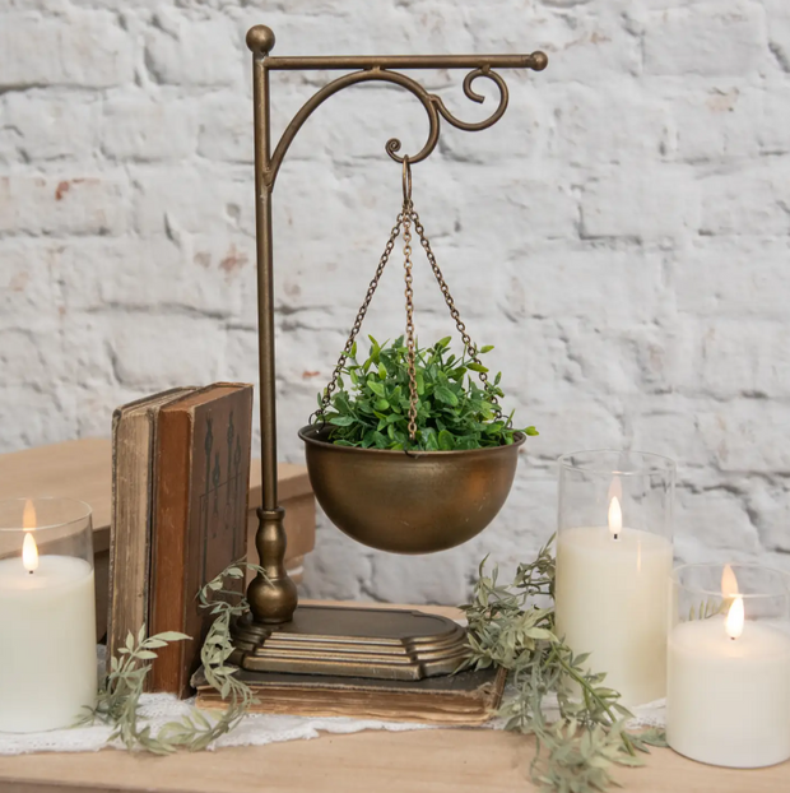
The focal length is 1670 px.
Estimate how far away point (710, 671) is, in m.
1.015
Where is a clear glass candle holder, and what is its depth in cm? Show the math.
Location: (616, 565)
Opposite edges: (610, 453), (626, 705)
Size in pixels = √((626 − 610)² + (705 − 453)²) = 253 px
Actual size ≈ 16.8 cm
Depth = focal length × actual size / size in pixels = 1670 × 16.8 / 253 = 110.9 cm
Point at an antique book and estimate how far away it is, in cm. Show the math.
Location: (195, 515)
Opposite edges: (170, 691), (218, 383)
Size in pixels = √((218 − 170)² + (691 − 383)²) = 312 px
Actual size ≈ 21.0 cm
Depth = focal length × actual size / size in pixels = 1670 × 21.0 / 312 = 112.4 cm
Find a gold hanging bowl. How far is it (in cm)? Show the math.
Location: (410, 478)
Opposite edges: (403, 161), (410, 551)
Size in pixels = √((410 − 403)² + (551 − 161)²) = 390 px
Actual size ≈ 25.7 cm
Depth = focal length × actual size / size in pixels = 1670 × 25.7 / 390 = 110.0 cm
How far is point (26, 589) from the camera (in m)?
1.055
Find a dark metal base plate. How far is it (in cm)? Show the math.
Location: (353, 644)
Opposite edges: (233, 641), (465, 644)
Size in pixels = √((465 − 233)² + (644 − 641)²) = 232 px
Actual size ≈ 15.6 cm
Depth = focal length × actual size / size in pixels = 1670 × 15.6 / 232 = 112.3 cm
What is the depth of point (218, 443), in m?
1.157
